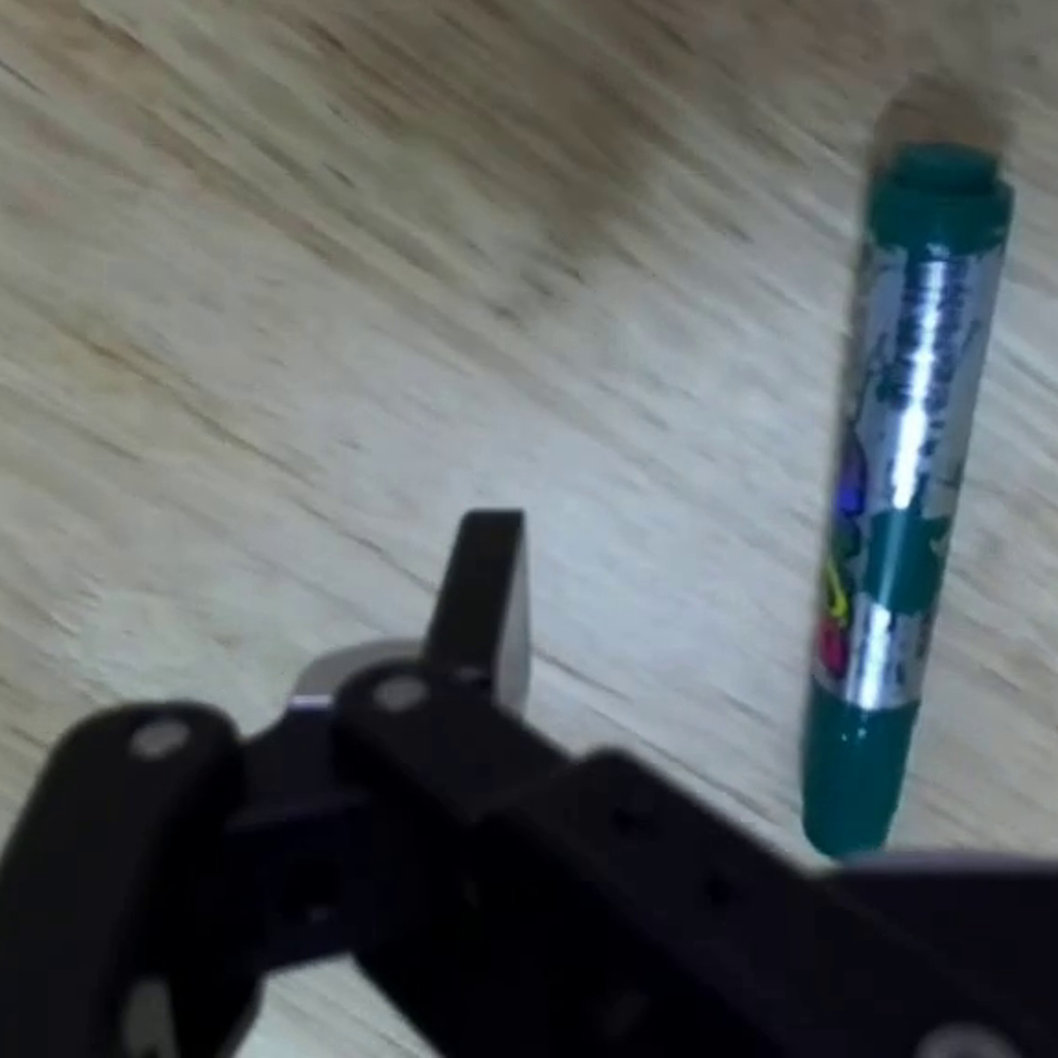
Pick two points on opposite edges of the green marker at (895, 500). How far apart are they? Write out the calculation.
Real span ≈ 1.7 cm
Edges: (836, 493), (953, 508)
Span in the image = √((953 − 836)² + (508 − 493)²) = 118 px
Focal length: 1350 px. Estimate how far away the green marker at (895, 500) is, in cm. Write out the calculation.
Distance from the camera = focal length × real span / span in the image = 1350 × 1.7 / 118 = 19.4 cm
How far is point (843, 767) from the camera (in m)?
0.217
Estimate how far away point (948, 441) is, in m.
0.194
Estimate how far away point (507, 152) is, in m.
0.199
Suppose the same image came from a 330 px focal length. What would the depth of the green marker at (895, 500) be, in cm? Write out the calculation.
Distance from the camera = focal length × real span / span in the image = 330 × 1.7 / 118 = 4.8 cm
